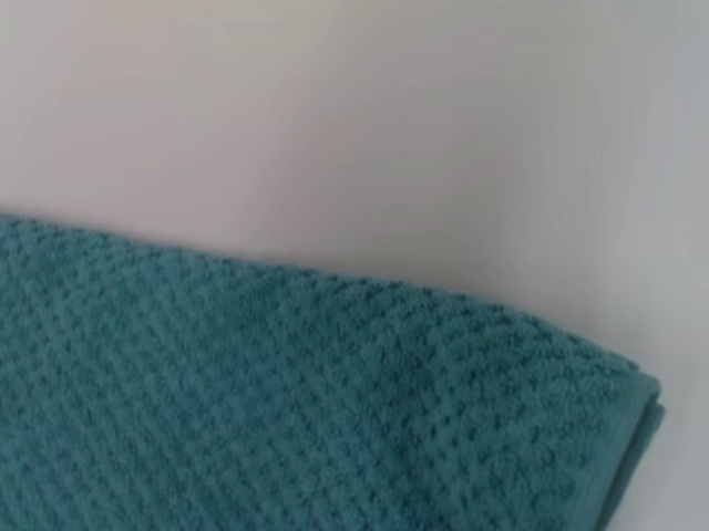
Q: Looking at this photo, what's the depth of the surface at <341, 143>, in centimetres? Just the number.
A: 26.8
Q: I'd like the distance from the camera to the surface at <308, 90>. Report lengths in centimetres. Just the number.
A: 27.0
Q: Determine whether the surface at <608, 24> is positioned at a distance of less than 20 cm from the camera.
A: No.
